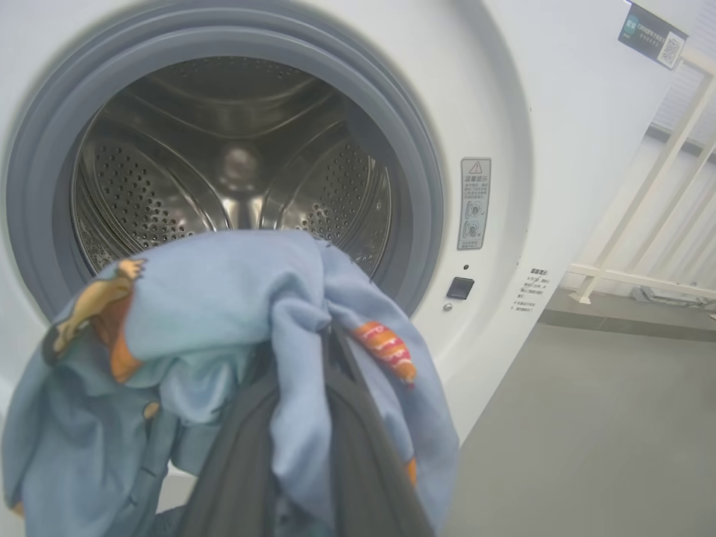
Any idea how far point [421, 141] is from point [495, 319]? Give it in inches.
7.6in
Any idea how far point [567, 517] is from point [459, 51]? Give it in inches.
33.8in
Any idea how far point [40, 171] is from point [85, 99]? Give it in inches.
2.3in
Which lies at a shorter distance from the camera: point [495, 319] or point [85, 99]?
point [85, 99]
what's the gap in depth from point [40, 171] to point [567, 517]
Give it in inches.
20.3in
